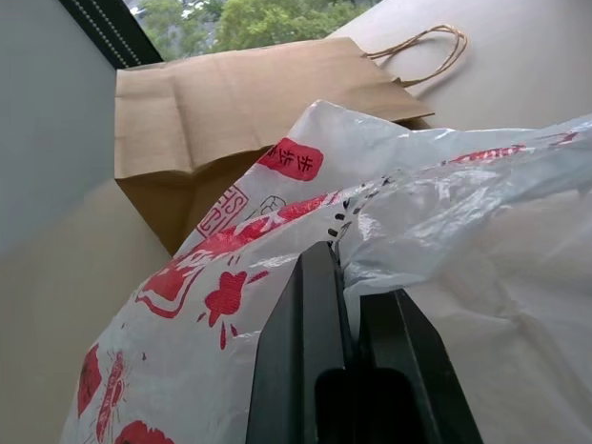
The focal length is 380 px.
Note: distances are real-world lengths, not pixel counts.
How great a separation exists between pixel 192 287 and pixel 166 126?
6.29 inches

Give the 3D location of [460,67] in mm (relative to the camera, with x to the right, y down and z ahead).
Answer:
(151, -142, 342)

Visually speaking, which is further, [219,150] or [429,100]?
[429,100]

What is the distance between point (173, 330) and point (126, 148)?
0.500ft

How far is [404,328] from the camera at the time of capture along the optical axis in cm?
6.5

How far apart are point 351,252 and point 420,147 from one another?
0.073 meters

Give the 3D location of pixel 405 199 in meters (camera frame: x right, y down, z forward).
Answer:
(0.023, -0.005, 0.080)

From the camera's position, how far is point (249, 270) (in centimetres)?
11.2

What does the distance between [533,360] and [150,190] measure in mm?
201

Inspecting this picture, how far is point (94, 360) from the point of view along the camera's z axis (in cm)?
14.2

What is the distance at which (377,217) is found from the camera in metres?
0.080

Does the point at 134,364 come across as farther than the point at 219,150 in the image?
No

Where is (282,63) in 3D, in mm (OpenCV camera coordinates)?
(-11, -135, 318)

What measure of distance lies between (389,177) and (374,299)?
3.3cm

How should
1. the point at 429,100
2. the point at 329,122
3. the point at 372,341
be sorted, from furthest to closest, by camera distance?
1. the point at 429,100
2. the point at 329,122
3. the point at 372,341

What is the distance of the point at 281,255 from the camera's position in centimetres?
11.3

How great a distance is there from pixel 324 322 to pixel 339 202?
0.157ft

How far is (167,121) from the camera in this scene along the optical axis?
0.249 m

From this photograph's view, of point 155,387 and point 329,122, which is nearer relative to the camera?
point 155,387

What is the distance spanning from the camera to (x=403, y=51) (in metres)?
0.409

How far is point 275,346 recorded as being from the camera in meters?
0.064

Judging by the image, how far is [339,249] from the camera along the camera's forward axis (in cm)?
8.1

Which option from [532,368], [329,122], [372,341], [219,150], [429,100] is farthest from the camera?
[429,100]
